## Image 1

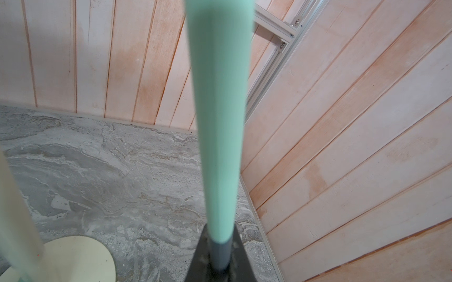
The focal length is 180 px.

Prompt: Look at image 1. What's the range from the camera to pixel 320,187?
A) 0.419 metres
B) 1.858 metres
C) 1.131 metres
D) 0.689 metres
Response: A

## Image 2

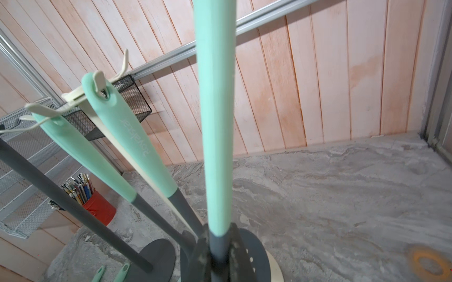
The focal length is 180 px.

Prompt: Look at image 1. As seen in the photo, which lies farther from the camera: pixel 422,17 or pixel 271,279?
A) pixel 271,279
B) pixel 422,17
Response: A

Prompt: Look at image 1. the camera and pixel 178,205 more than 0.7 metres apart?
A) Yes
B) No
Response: B

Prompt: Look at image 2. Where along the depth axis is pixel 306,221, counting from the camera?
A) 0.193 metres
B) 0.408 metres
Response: B

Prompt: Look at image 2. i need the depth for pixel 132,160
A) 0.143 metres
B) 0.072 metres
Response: A

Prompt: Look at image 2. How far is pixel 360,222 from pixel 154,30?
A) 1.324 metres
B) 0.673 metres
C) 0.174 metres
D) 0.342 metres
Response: B

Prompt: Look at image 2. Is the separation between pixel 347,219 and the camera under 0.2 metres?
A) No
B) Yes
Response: A

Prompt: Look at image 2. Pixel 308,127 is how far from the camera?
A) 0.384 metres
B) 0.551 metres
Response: B

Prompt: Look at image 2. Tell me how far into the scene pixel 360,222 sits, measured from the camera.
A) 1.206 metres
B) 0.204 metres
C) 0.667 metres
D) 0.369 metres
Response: D

